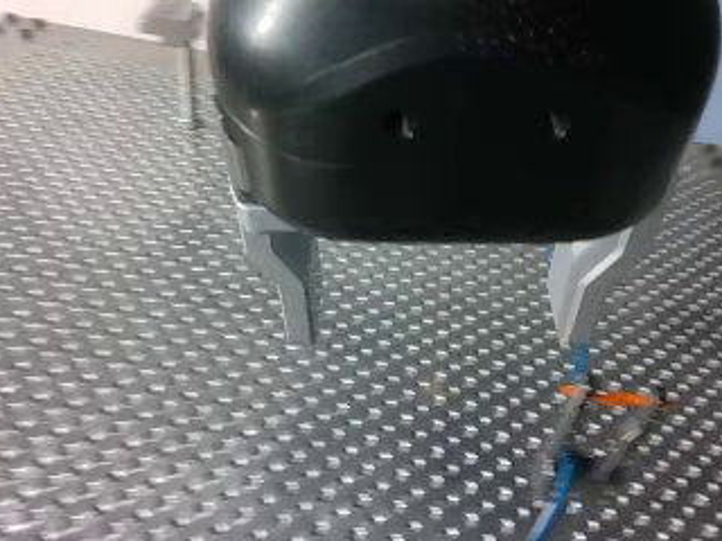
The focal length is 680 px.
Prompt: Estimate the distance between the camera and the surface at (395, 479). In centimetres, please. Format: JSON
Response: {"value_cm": 38.9}

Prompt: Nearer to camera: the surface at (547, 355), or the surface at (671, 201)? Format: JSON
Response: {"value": "surface at (547, 355)"}

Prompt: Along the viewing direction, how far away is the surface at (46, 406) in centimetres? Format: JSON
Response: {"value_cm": 39.7}

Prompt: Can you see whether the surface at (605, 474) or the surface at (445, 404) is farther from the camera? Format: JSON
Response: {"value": "surface at (445, 404)"}

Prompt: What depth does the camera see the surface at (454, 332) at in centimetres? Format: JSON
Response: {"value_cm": 48.2}

